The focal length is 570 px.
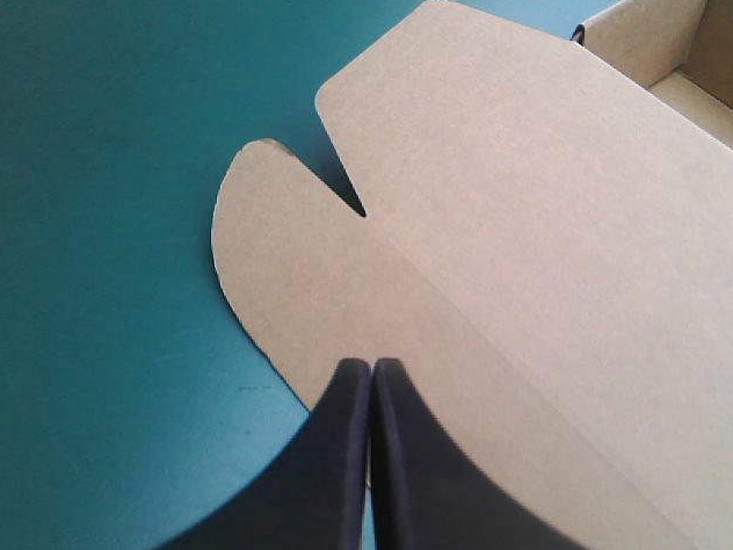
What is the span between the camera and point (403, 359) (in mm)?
315

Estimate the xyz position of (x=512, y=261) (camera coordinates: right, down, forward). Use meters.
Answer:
(0.080, -0.007, 0.317)

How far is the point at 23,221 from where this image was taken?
0.353 metres

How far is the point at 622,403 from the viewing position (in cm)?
28.3

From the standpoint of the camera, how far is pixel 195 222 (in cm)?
37.0

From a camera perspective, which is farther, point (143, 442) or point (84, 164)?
point (84, 164)

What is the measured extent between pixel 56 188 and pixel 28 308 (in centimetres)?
8.5

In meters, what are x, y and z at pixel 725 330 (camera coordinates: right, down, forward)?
(0.177, 0.027, 0.287)

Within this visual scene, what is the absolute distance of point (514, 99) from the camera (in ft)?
1.162

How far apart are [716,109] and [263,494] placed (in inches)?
22.11

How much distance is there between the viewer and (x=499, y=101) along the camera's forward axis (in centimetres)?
35.6

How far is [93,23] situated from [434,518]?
495 mm

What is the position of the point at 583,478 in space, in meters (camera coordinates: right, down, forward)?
(0.102, 0.096, 0.278)

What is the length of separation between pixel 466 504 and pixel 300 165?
317 mm

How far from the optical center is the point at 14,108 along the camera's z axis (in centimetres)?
39.5

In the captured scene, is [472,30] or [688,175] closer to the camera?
[688,175]

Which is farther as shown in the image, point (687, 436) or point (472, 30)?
point (472, 30)

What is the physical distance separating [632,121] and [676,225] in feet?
0.227

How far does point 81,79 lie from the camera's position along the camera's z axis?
0.417m

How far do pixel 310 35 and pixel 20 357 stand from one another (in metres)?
0.330

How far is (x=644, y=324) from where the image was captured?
29.4cm
